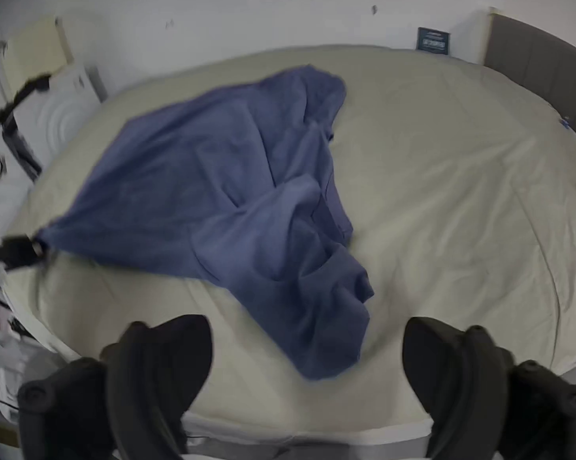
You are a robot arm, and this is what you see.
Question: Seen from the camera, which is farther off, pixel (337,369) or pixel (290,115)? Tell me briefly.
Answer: Pixel (290,115), it's more distant.

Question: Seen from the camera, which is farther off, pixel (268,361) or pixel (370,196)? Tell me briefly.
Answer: Pixel (370,196), it's more distant.

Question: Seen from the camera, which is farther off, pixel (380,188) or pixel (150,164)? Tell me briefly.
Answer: Pixel (150,164), it's more distant.

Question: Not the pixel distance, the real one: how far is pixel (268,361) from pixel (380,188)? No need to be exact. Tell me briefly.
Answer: ~0.22 m

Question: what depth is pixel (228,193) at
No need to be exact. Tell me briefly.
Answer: Close to 0.26 m.

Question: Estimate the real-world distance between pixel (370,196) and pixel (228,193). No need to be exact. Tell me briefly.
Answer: roughly 0.17 m

